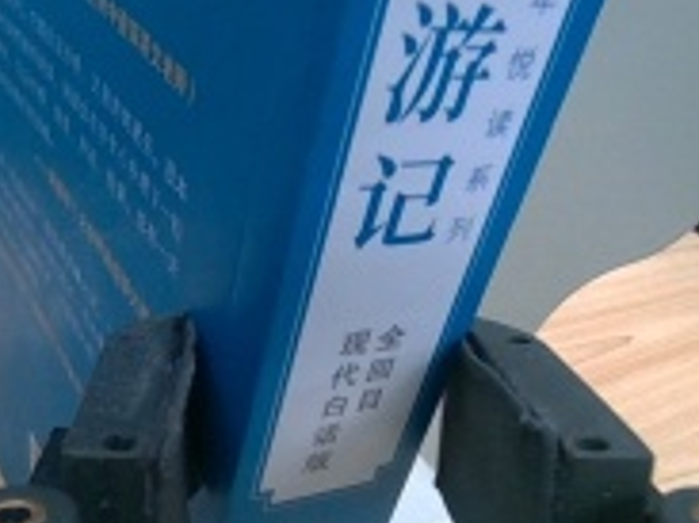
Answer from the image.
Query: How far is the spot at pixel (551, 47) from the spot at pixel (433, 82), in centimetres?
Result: 1.2 cm
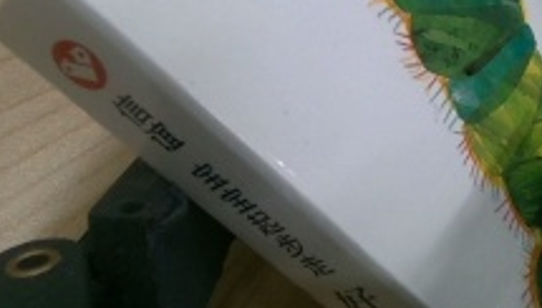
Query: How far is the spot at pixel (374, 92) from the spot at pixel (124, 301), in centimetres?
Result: 4.1 cm
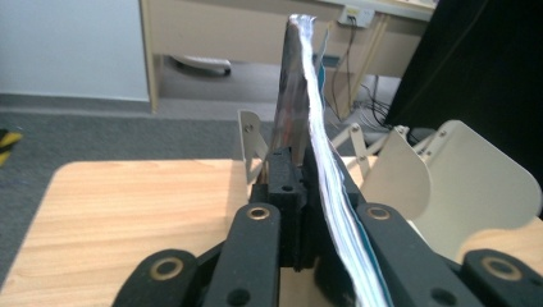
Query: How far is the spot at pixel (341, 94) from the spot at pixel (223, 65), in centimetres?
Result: 83.7 cm
